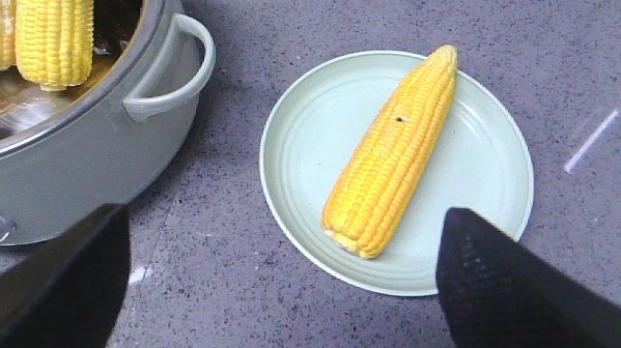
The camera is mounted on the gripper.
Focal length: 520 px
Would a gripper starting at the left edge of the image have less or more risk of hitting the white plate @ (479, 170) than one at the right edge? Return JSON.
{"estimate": "less"}
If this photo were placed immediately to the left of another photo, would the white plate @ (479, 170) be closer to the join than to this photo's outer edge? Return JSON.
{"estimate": "yes"}
